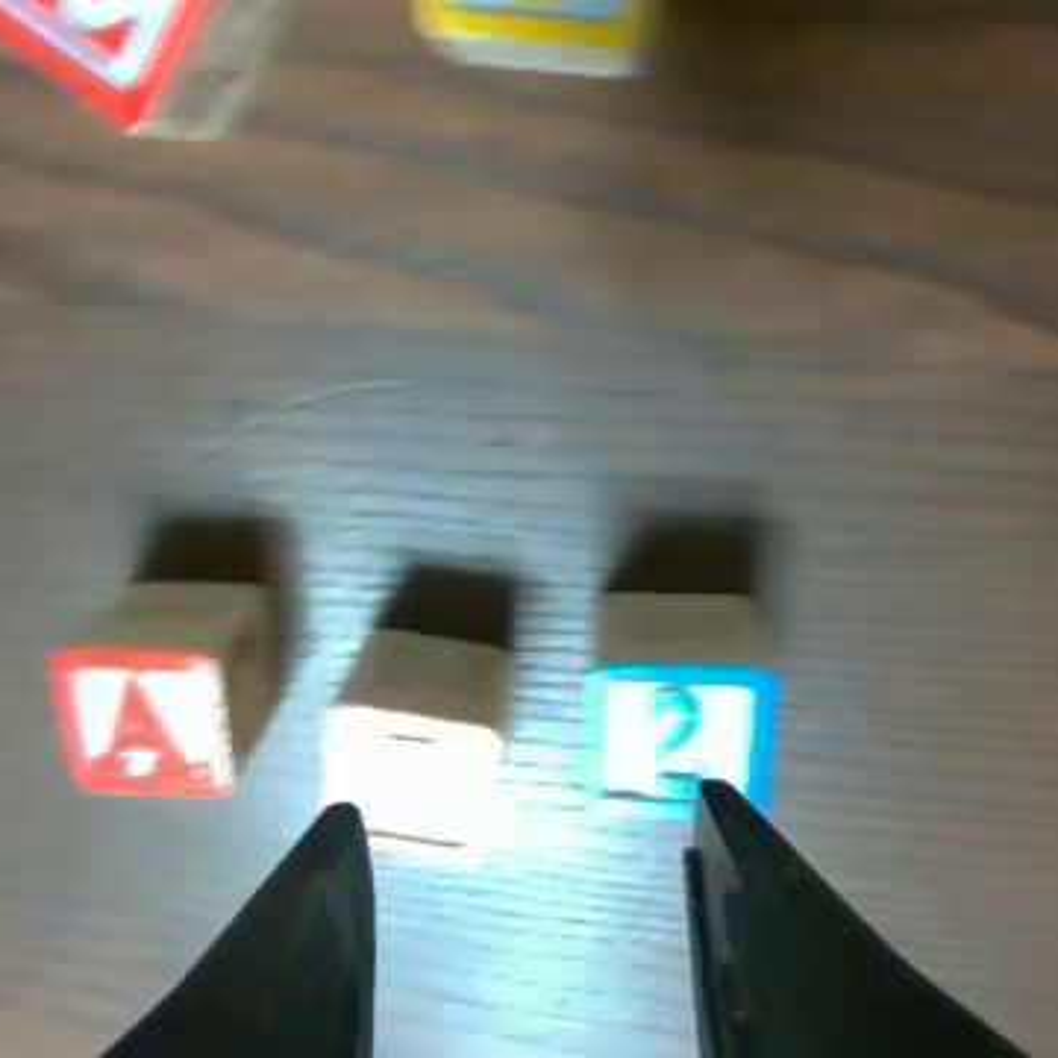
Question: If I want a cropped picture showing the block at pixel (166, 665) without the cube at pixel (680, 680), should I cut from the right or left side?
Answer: right

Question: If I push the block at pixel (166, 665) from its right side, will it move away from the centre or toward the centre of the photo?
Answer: away from the centre

